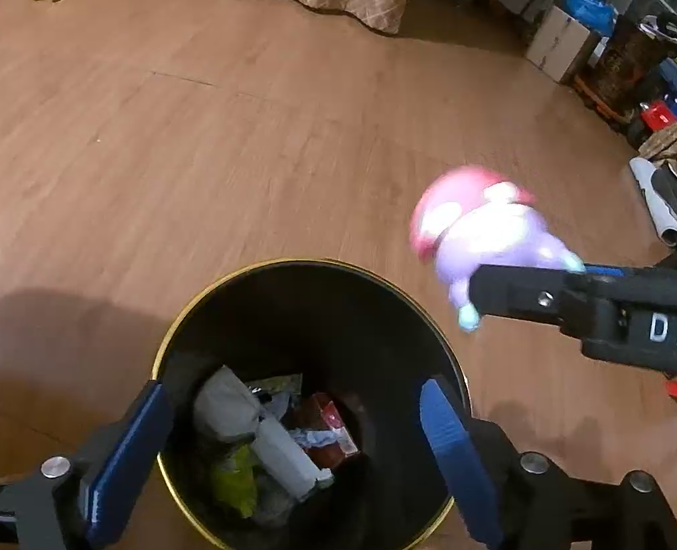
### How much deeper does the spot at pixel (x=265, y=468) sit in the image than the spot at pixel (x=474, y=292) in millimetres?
252

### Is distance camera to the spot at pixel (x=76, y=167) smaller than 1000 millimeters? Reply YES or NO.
YES.

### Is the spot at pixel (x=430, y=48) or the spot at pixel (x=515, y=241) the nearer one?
spot at pixel (x=515, y=241)

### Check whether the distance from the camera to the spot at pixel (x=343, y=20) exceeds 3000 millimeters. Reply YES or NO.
NO.

